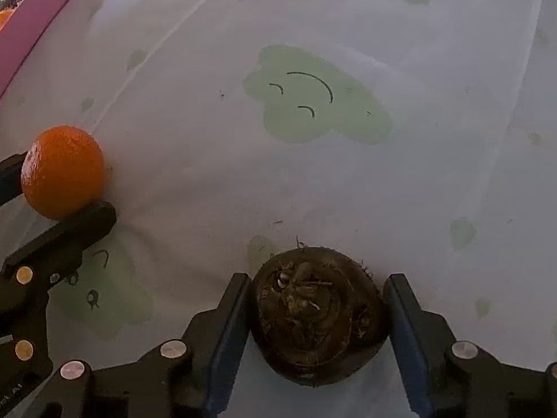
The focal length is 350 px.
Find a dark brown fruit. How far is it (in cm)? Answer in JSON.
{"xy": [320, 325], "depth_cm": 9.6}
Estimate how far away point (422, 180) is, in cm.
13.4
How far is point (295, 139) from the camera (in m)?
0.140
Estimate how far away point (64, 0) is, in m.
0.167
